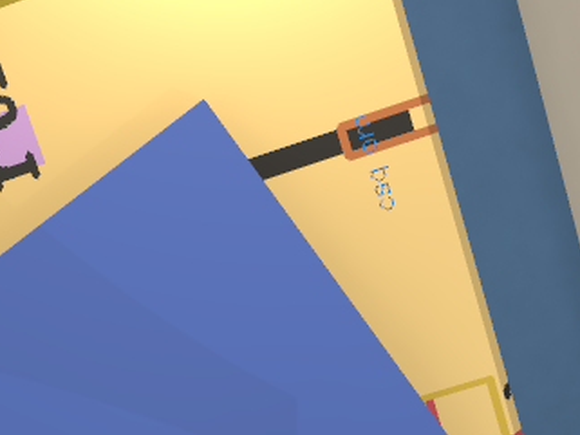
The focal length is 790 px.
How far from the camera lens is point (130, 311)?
14.7 cm

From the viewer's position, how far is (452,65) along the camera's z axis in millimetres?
1058

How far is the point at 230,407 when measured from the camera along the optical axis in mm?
149

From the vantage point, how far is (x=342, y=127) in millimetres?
153

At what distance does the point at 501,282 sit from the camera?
1.081 meters

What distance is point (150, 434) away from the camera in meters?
0.149

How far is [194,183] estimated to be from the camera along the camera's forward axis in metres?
0.146

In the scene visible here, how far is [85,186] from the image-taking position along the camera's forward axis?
152 millimetres
